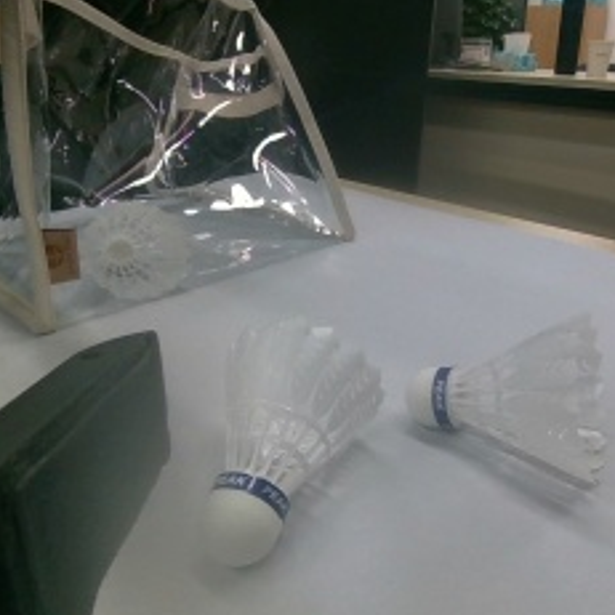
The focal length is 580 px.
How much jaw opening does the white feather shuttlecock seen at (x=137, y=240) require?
approximately 6.4cm

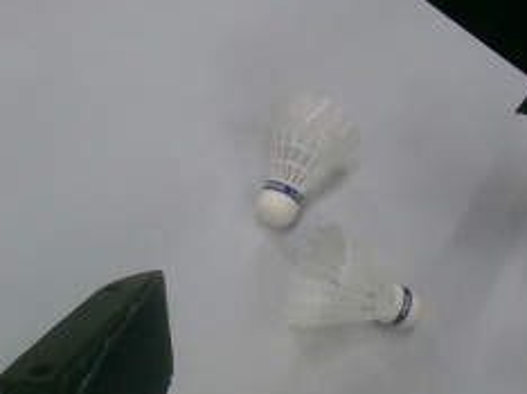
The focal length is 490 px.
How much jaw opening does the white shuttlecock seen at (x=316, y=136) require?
approximately 3.9cm

